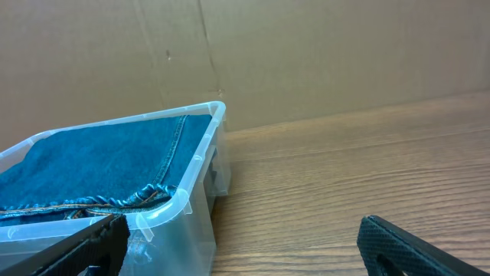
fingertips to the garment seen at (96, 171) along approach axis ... 0.190 meters
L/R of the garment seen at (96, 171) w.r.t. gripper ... Left
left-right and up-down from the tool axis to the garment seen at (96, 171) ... Left 0.185 meters; down 0.096 meters
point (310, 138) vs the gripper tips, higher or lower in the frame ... Higher
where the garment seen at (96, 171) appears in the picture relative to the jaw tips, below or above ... Above
